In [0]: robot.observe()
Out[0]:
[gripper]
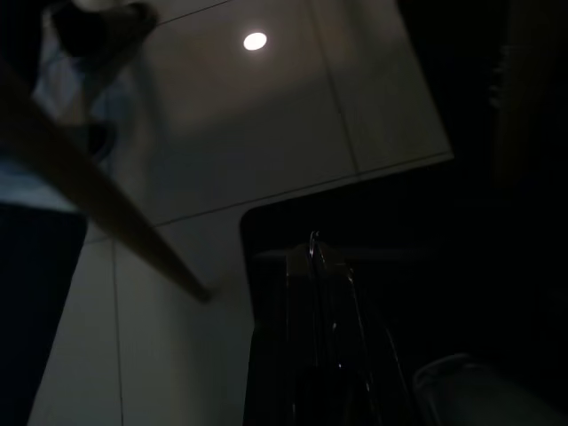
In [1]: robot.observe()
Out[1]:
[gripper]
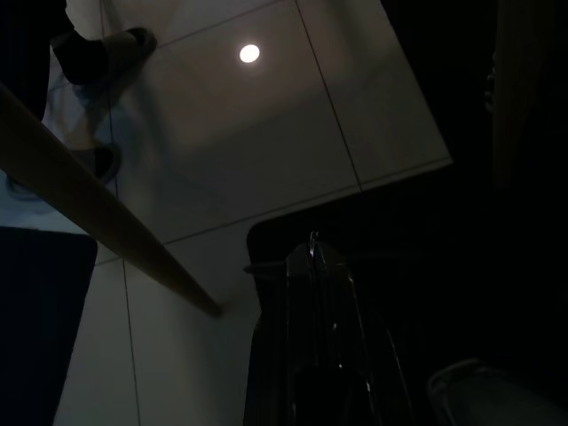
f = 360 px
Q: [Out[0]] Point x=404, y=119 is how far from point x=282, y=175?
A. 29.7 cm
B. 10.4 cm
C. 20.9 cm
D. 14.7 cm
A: A. 29.7 cm
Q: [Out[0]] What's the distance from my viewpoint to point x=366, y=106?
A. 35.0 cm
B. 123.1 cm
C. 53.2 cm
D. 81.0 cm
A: D. 81.0 cm
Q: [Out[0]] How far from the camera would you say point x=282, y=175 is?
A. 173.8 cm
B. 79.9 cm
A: B. 79.9 cm
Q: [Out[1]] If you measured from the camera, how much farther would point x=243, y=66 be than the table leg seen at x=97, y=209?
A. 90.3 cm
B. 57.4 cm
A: B. 57.4 cm
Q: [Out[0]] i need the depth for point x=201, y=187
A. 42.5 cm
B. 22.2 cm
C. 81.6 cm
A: C. 81.6 cm
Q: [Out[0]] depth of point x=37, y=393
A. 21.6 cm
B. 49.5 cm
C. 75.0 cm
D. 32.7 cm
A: C. 75.0 cm
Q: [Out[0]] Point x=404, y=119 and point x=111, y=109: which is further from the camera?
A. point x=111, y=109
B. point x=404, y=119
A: A. point x=111, y=109
